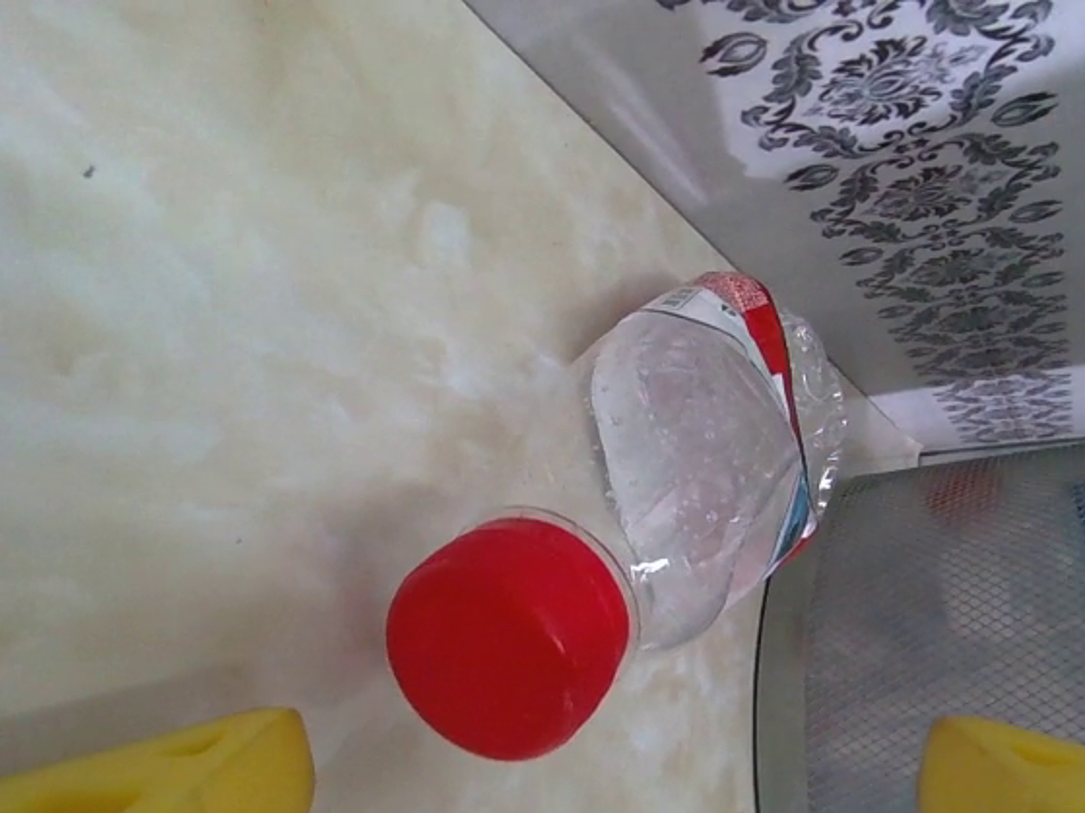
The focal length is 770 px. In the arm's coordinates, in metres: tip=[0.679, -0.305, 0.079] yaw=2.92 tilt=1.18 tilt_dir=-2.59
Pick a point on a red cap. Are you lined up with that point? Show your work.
Red cap: pixel (509, 635)
Spot straight below the gripper: (503, 742)
Gap right in the image ≈ -0.004 m
Gap up in the image ≈ 0.014 m
Image right, in the arm's axes = (cos(yaw), sin(yaw)) = (cos(2.92), sin(2.92)) = (-0.976, 0.220)
Image up, in the arm's axes = (-sin(yaw), cos(yaw)) = (-0.220, -0.976)
Move = gap right × image right + gap up × image up = -0.004 × (-0.976, 0.220) + 0.014 × (-0.220, -0.976) = (0.001, -0.015) m
Target = tip + move = (0.679, -0.305) + (0.001, -0.015) = (0.680, -0.320) m
Length of the move = √(0.001² + (-0.015)²) = 0.015 m
Lined up (within 0.02 m)? 0.015 < 0.02, so yes
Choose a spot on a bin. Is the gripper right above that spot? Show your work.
Bin: pixel (971, 660)
Spot straight below the gripper: (503, 742)
Gap right in the image ≈ 0.174 m
Gap up in the image ≈ 0.012 m
Image right, in the arm's axes = (cos(yaw), sin(yaw)) = (cos(2.92), sin(2.92)) = (-0.976, 0.220)
Image up, in the arm's axes = (-sin(yaw), cos(yaw)) = (-0.220, -0.976)
Move = gap right × image right + gap up × image up = 0.174 × (-0.976, 0.220) + 0.012 × (-0.220, -0.976) = (-0.172, 0.027) m
Target = tip + move = (0.679, -0.305) + (-0.172, 0.027) = (0.507, -0.278) m
Length of the move = √((-0.172)² + 0.027²) = 0.174 m
Lined up (within 0.02 m)? 0.174 ≥ 0.02, so no
